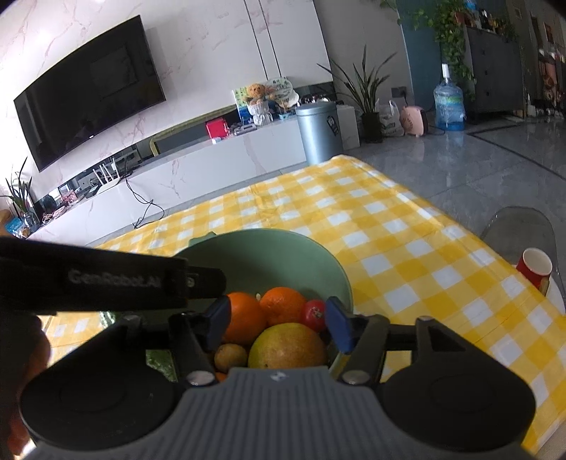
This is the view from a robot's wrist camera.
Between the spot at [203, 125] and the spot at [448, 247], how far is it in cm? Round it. Roughly 184 cm in a straight line.
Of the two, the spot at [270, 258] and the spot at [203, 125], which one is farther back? the spot at [203, 125]
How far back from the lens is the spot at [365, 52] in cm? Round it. Looks like 154 cm.
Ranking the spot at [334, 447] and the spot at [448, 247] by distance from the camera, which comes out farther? The spot at [448, 247], by depth.
